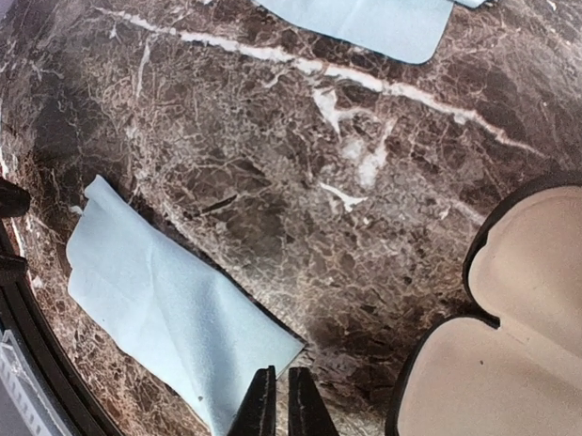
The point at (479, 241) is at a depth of 8.1 cm.
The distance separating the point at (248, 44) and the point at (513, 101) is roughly 11.5 cm.
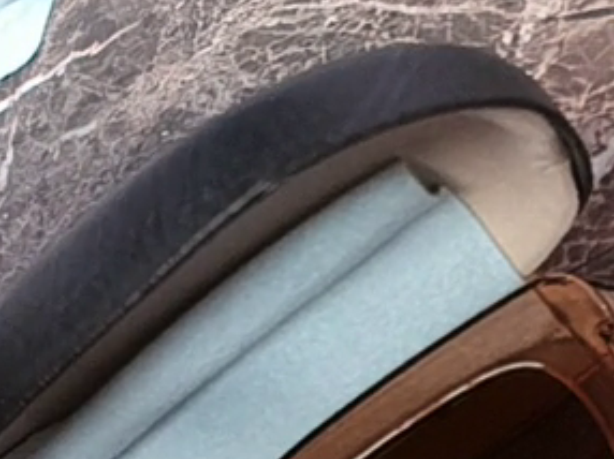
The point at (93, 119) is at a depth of 22.0 cm.
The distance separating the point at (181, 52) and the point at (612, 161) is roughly 12.8 cm.
